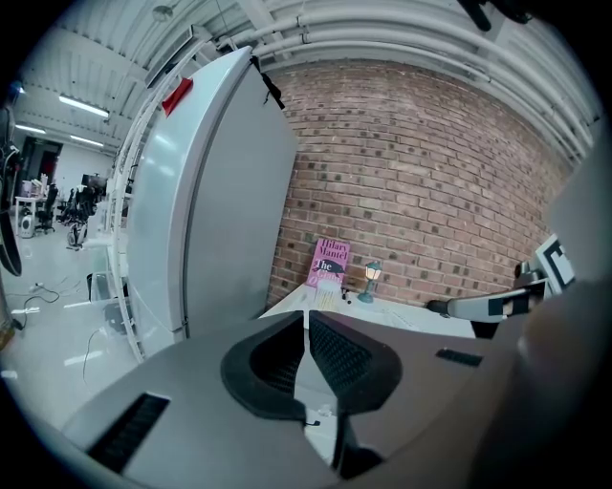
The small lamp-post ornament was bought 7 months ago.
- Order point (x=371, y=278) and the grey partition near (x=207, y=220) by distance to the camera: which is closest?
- the grey partition near (x=207, y=220)
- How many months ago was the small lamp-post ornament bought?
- The small lamp-post ornament was bought 7 months ago.
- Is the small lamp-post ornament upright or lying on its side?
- The small lamp-post ornament is upright.
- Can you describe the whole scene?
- A gripper with dark, textured fingers points towards a white table by a brick wall, where a pink book and a small lamp-post ornament stand. A tall, pale grey panel or cabinet rises to the left of the table. Beyond it is a bright workshop-like room with a shiny floor, ceiling lights and assorted equipment, and white pipes run overhead.
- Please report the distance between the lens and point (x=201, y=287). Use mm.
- about 350 millimeters
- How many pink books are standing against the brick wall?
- There is one pink book against the wall.
